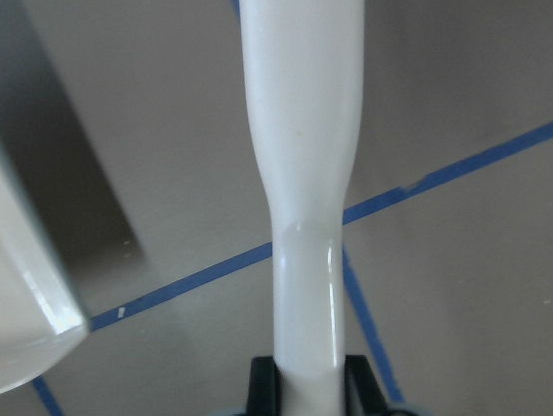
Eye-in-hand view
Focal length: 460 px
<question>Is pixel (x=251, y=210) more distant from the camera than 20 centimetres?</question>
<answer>yes</answer>
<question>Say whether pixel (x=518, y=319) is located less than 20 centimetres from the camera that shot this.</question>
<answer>no</answer>
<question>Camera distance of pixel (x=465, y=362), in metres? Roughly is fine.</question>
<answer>0.33 metres</answer>
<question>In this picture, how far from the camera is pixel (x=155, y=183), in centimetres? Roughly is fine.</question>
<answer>31 centimetres</answer>
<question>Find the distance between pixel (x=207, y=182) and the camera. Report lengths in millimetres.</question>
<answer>307 millimetres</answer>
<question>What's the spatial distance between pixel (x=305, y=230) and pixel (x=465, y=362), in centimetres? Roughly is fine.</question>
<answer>25 centimetres</answer>
